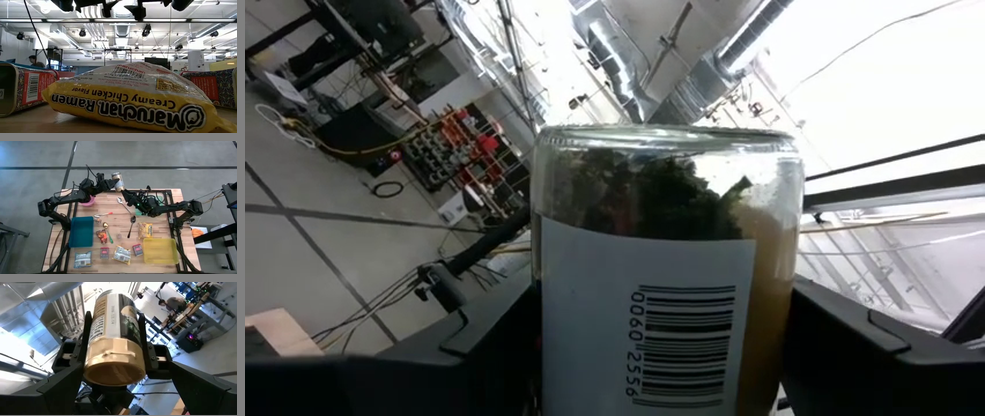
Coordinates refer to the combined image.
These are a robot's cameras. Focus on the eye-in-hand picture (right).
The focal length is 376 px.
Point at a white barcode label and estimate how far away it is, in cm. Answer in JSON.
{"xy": [678, 335], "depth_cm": 6.9}
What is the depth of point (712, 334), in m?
0.069
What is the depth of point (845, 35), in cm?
219.8
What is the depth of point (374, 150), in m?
3.801
